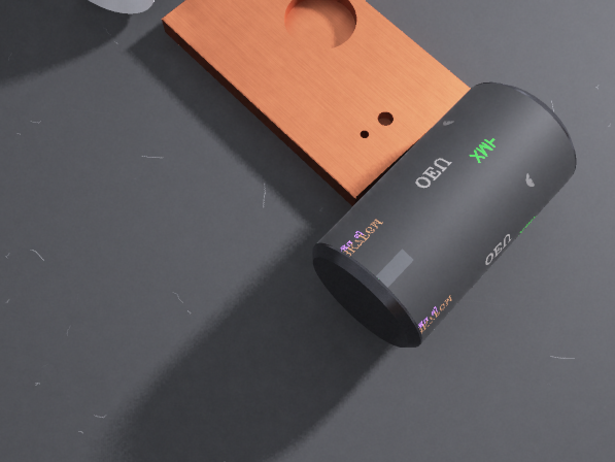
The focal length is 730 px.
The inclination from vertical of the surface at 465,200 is 79 degrees.
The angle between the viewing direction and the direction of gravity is 21 degrees.
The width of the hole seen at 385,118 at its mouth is 0.008m.
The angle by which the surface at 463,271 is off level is 53 degrees.
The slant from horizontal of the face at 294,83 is 0 degrees.
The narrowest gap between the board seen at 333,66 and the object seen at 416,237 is 0.010m.
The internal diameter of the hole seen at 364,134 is 0.005m.
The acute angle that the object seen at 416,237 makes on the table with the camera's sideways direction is 47 degrees.
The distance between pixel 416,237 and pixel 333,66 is 0.134m.
